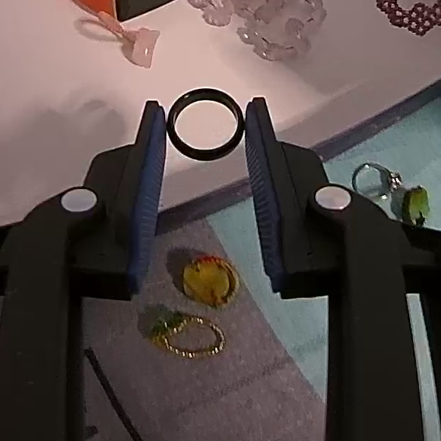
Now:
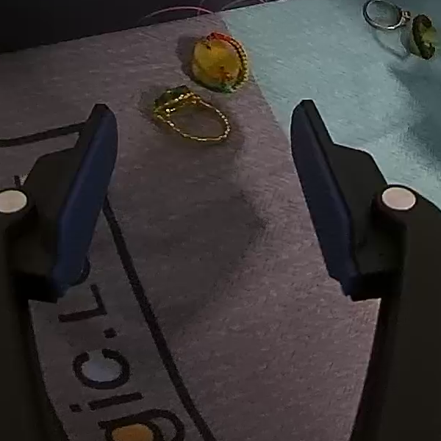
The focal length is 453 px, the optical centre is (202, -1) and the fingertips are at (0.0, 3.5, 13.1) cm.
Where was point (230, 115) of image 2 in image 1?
[223, 325]
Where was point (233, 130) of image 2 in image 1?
[227, 338]
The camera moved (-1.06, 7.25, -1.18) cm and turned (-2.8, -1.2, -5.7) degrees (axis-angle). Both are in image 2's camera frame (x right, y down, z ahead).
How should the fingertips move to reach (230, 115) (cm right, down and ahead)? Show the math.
Same point in image 1: (223, 325)
Lens distortion: too large to triangulate
Depth ~ 15.0 cm
Right of the camera = (x - centre x) * depth / focal length = (230 - 202) * 15.0 / 453 = 0.9 cm
Down from the camera = (y - centre y) * depth / focal length = (115 - (-1)) * 15.0 / 453 = 3.8 cm
Offset = (right, down, depth) - fingertips = (0.9, 3.8, 15.0) - (0.0, 3.5, 13.1) = (0.9, 0.3, 1.9) cm
Is that point where the fingertips would close? no
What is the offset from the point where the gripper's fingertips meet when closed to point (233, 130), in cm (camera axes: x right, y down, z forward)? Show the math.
Same point in image 1: (227, 338)
Lens distortion: too large to triangulate
Depth ~ 14.6 cm
Right of the camera ~ 1.0 cm
Down from the camera ~ 4.4 cm
Offset = (right, down, depth) - fingertips = (1.0, 4.4, 14.6) - (0.0, 3.5, 13.1) = (1.0, 0.9, 1.5) cm
Is that point where the fingertips would close? maybe
